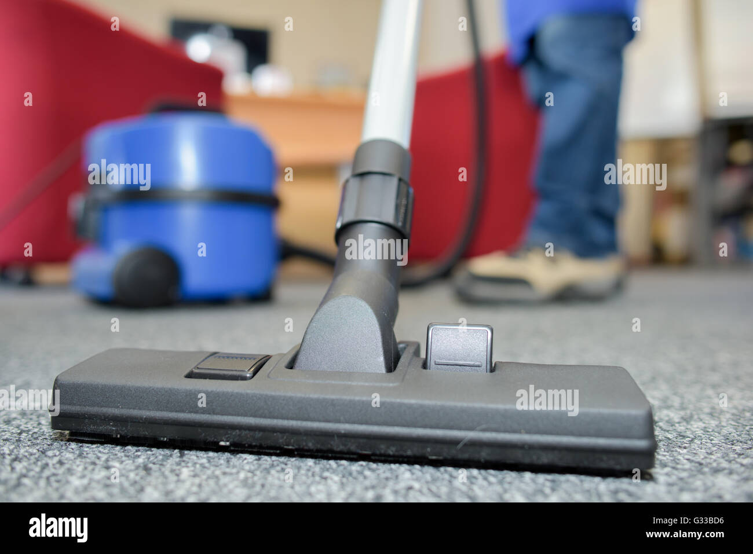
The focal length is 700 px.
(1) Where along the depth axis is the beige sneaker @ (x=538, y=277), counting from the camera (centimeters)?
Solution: It's roughly 109.0 cm from the lens.
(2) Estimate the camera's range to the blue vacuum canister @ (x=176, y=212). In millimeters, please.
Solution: It's roughly 1063 mm from the lens.
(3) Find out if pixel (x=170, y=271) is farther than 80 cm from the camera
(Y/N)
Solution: Y
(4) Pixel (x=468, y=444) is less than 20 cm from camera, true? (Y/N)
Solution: N
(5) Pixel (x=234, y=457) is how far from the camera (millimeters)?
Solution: Maybe 490 mm.
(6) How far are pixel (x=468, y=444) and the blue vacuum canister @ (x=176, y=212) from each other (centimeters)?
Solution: Around 73.1 cm, point to point.
